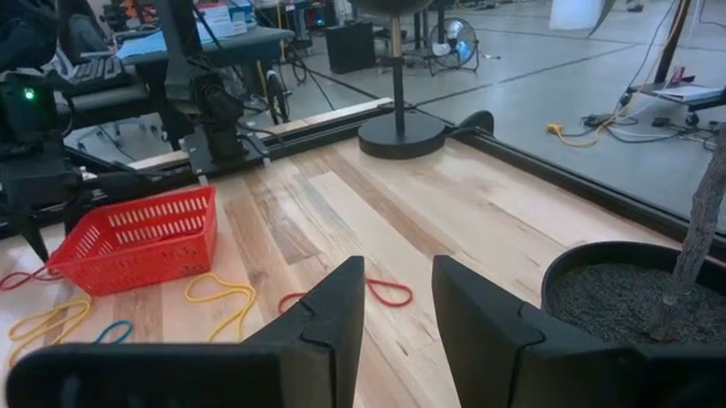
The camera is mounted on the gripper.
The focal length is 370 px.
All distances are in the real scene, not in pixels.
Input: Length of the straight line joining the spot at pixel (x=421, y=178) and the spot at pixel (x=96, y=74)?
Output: roughly 1.036 m
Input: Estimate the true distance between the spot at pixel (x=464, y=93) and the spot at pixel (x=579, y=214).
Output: About 3.513 m.
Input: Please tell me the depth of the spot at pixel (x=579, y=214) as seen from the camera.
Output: Depth: 0.433 m.
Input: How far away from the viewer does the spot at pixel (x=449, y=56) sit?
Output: Roughly 4.636 m from the viewpoint.
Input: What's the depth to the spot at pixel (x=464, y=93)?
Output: Its depth is about 3.672 m.
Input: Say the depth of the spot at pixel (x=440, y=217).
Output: The depth is 0.460 m.
